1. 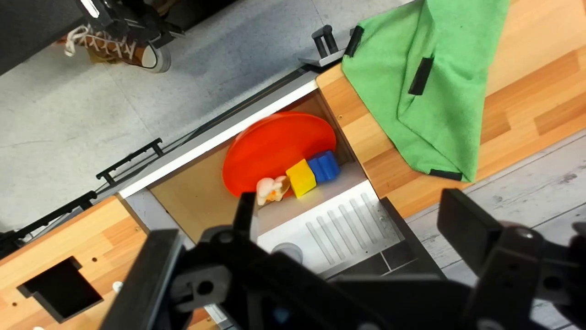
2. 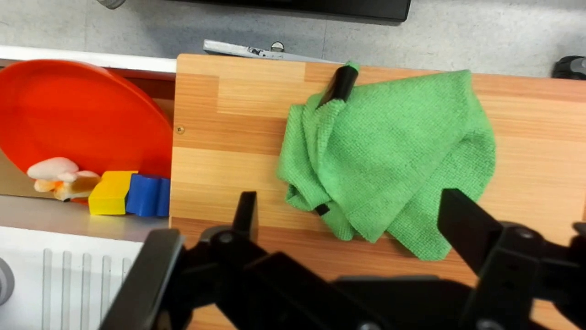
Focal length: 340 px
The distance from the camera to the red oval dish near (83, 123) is 0.347 m.
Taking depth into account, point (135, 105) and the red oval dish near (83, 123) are 0.070 m apart.
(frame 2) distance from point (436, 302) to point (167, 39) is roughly 0.923 m
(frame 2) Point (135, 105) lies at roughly 0.325 m from the camera.
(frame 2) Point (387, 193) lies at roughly 0.249 m from the camera.
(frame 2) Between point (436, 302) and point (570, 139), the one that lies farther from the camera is point (570, 139).
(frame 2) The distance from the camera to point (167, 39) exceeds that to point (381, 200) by 0.610 m.
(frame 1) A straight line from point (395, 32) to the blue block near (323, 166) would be 0.214 m long.
